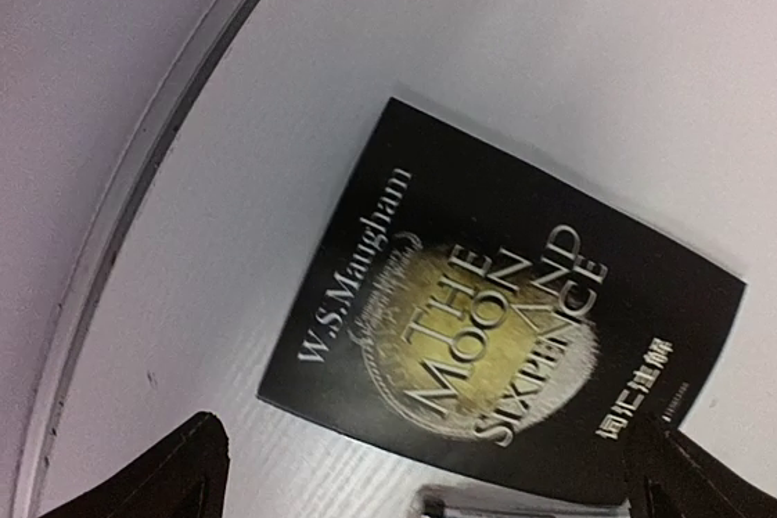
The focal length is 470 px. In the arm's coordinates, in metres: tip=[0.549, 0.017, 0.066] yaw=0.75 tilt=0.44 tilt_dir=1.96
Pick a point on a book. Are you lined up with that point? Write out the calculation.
Book: pixel (485, 326)
Spot straight below the gripper: (404, 353)
Error right in the picture ≈ 0.027 m
Error up in the picture ≈ 0.009 m
Picture right, in the arm's axes = (cos(yaw), sin(yaw)) = (cos(0.75), sin(0.75)) = (0.732, 0.682)
Picture up, in the arm's axes = (-sin(yaw), cos(yaw)) = (-0.682, 0.732)
Move = error right × picture right + error up × picture up = 0.027 × (0.732, 0.682) + 0.009 × (-0.682, 0.732) = (0.014, 0.025) m
Target = tip + move = (0.549, 0.017) + (0.014, 0.025) = (0.563, 0.042) m
Length of the move = √(0.014² + 0.025²) = 0.029 m
Lined up (within 0.02 m)? 0.029 ≥ 0.02, so no
